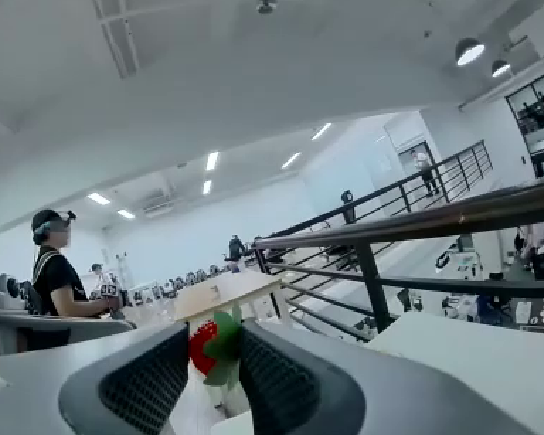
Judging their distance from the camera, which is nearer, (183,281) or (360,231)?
(360,231)

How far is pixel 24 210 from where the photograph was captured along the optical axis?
1344 millimetres

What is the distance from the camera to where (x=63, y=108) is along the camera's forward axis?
156.6 cm

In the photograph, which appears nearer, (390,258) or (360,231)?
(360,231)

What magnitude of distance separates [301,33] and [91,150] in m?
3.357

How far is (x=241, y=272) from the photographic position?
222.7cm

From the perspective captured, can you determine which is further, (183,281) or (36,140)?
(183,281)

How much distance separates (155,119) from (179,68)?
0.764m

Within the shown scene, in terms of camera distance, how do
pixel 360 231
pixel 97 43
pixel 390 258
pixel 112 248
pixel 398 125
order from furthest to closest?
pixel 398 125
pixel 112 248
pixel 390 258
pixel 97 43
pixel 360 231

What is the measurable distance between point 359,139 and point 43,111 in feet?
23.062

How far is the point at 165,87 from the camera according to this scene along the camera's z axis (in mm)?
2055

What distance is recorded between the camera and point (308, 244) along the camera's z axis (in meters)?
1.255

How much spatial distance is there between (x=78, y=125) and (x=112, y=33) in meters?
1.087

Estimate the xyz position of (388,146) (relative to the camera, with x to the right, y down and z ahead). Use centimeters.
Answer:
(311.5, -181.4, 539.6)

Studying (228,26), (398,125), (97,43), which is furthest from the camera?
(398,125)

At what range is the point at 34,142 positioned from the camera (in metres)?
1.418

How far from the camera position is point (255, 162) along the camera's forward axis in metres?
5.720

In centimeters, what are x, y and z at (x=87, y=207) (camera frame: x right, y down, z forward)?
(-454.4, -26.5, 403.7)

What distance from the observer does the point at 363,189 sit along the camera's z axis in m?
6.152

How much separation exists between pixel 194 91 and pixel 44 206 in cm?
218.2

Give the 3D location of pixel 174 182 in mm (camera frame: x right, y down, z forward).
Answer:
(-2407, -914, 4933)

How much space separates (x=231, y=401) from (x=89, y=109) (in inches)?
127.18

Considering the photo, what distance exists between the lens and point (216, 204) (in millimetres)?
5571
